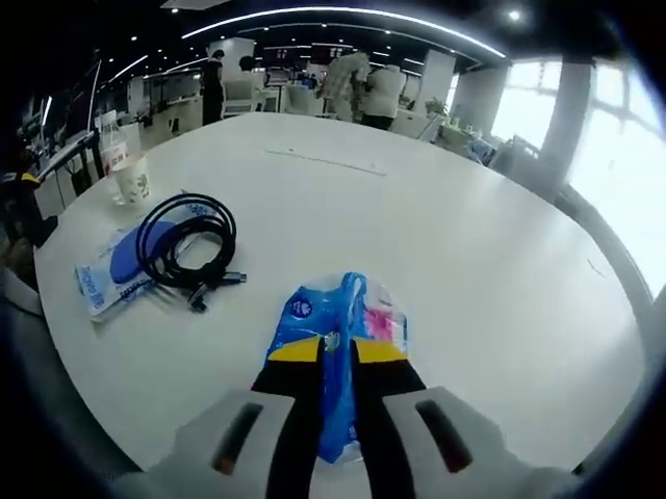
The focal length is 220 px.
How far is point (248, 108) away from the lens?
7.614 feet

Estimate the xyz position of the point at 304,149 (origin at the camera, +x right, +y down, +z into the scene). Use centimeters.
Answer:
(-8.2, -24.3, 51.4)

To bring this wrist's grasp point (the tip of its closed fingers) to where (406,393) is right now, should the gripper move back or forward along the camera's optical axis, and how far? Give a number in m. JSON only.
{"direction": "back", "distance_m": 0.066}

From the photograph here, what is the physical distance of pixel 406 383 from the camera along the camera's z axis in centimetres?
6.8

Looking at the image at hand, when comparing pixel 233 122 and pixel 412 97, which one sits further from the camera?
pixel 412 97

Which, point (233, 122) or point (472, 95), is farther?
point (472, 95)

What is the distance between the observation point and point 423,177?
495 millimetres

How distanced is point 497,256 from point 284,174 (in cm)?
40.9

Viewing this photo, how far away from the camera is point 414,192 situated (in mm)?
412

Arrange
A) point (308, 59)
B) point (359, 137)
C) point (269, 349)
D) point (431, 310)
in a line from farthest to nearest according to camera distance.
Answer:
point (308, 59), point (359, 137), point (431, 310), point (269, 349)

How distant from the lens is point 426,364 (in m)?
0.159

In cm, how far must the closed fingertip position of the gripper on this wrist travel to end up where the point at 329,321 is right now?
3.1

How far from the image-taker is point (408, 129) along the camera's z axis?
2548 mm

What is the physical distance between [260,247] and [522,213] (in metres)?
0.714

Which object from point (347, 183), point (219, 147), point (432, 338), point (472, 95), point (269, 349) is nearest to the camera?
point (269, 349)

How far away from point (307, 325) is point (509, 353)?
220mm

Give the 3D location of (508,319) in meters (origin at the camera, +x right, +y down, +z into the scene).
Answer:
(0.212, 0.092, 0.199)

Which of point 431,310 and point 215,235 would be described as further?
point 215,235

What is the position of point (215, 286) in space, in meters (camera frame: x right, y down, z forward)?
(-0.117, 0.040, 0.188)

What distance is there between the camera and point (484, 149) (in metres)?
2.077

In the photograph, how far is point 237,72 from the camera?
85.88 inches

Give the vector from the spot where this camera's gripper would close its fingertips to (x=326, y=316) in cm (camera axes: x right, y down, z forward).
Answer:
(-1.9, -0.2, 3.1)

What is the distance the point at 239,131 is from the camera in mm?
617

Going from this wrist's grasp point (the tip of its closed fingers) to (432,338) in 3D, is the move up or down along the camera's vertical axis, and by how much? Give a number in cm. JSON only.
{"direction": "down", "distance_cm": 3.2}

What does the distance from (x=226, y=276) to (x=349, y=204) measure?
21.3 centimetres

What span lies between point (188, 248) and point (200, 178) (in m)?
0.212

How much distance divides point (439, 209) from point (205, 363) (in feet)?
1.367
